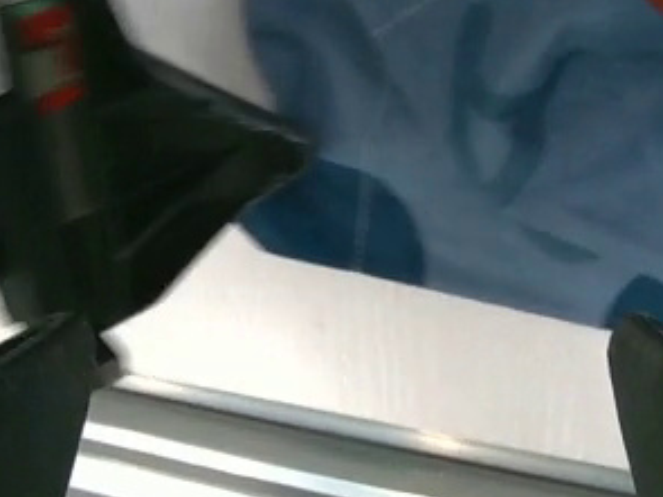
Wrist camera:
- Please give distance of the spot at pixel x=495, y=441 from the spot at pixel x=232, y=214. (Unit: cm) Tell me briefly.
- I'd say 12.6 cm.
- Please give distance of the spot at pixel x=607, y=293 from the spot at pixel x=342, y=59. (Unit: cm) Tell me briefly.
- I'd say 10.5 cm.
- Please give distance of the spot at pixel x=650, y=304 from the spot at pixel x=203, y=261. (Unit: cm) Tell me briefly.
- I'd say 14.9 cm.
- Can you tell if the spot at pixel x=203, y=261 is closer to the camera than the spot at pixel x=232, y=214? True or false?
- false
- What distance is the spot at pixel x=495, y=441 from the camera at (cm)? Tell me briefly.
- I'd estimate 30.6 cm.
